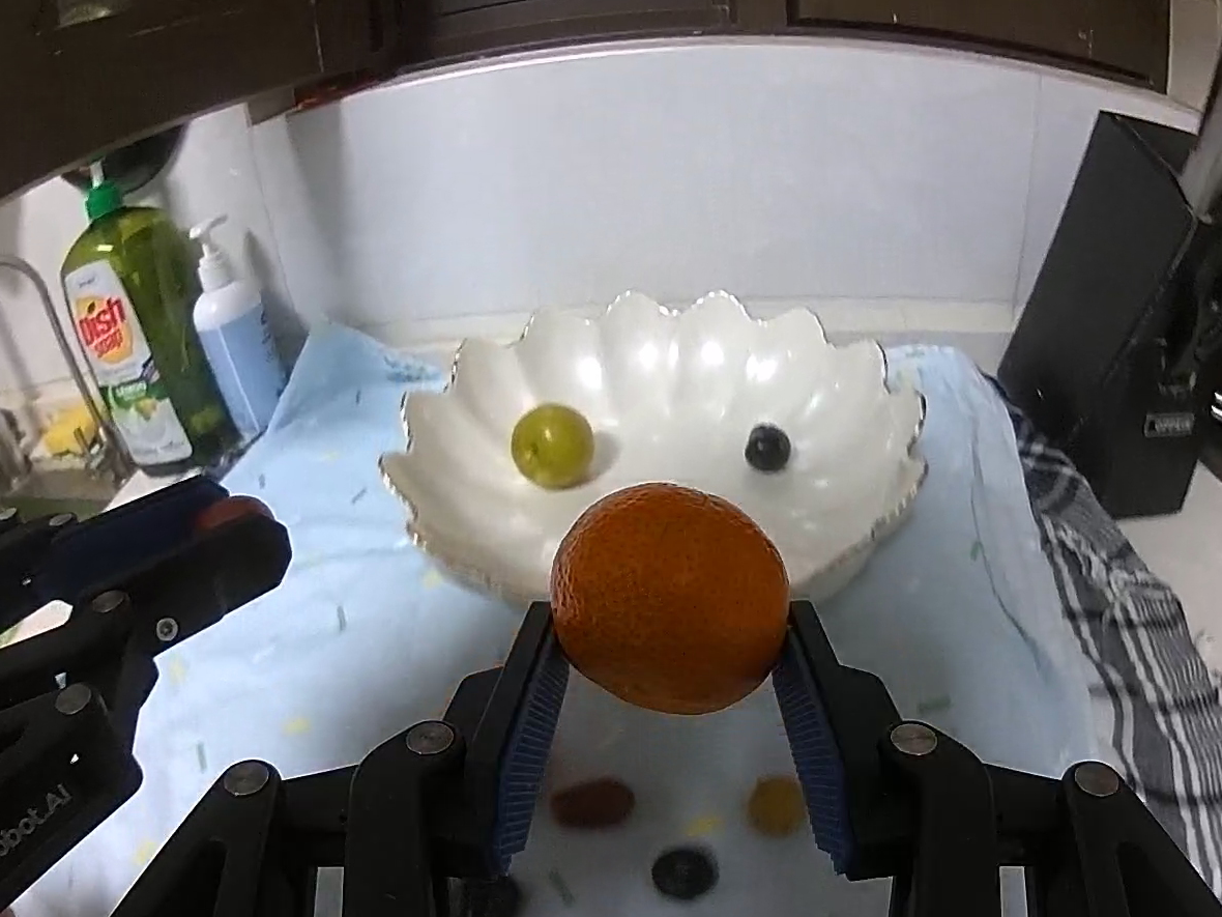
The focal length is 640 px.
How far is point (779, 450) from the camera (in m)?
0.366
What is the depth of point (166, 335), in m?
0.372
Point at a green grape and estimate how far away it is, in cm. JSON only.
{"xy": [554, 435], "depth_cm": 35.1}
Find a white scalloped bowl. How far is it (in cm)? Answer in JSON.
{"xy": [669, 389], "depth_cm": 43.5}
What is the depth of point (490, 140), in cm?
39.1
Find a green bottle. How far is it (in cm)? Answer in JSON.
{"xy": [140, 379], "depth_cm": 36.8}
